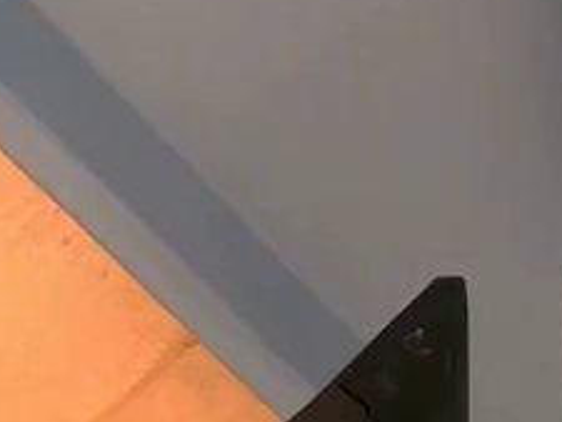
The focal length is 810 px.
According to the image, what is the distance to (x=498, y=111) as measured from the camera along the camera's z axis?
0.190 metres

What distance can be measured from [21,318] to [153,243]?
0.043 m

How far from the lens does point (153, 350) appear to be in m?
0.205

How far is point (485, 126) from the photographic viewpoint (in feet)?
0.626

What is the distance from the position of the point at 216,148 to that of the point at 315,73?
1.14 inches

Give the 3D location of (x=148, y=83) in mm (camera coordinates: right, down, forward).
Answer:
(-29, -29, 193)

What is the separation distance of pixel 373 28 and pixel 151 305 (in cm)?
8.4

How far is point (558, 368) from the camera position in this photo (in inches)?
7.94

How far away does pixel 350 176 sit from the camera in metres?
0.195

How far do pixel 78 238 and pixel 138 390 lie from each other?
0.130 feet

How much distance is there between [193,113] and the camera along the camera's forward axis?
0.634 ft

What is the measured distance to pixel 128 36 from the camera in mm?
191

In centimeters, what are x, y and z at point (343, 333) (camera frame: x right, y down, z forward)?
(1.6, 3.0, 20.0)

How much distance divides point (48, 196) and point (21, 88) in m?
0.023

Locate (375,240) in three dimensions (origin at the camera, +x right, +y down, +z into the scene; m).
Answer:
(0.023, 0.007, 0.197)

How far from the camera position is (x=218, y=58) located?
0.191 m

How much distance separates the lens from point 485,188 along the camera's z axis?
194 millimetres
